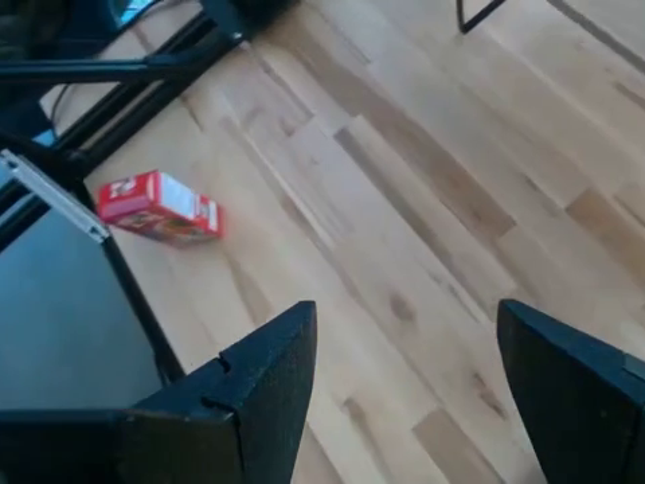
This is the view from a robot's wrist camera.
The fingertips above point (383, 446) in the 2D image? Yes.
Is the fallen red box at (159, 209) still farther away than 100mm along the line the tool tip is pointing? yes
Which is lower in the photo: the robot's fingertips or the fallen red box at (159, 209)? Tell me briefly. The robot's fingertips are lower in the photo.
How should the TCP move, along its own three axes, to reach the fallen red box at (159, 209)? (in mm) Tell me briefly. Go 230mm to the left, 70mm down and 336mm forward.
